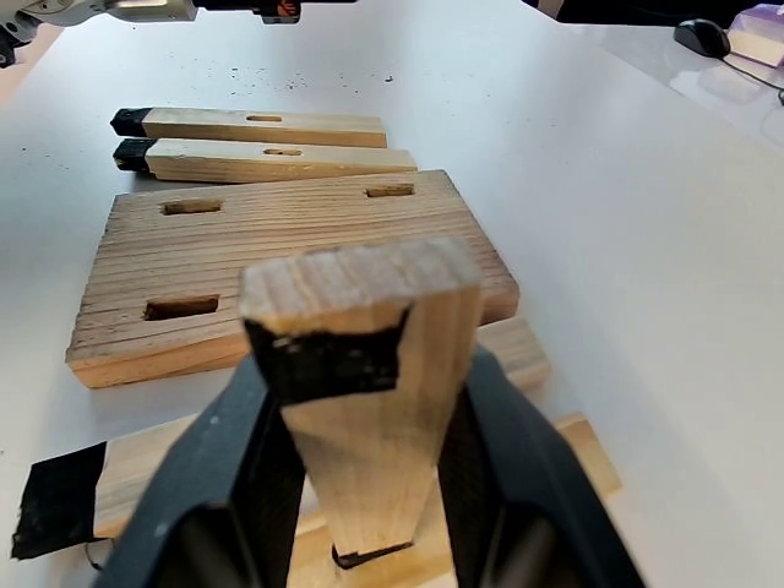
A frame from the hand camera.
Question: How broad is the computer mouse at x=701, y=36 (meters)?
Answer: 0.054 m

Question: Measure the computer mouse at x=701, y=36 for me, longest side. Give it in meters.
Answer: 0.091 m

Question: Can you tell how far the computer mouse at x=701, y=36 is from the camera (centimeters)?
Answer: 59.6 cm

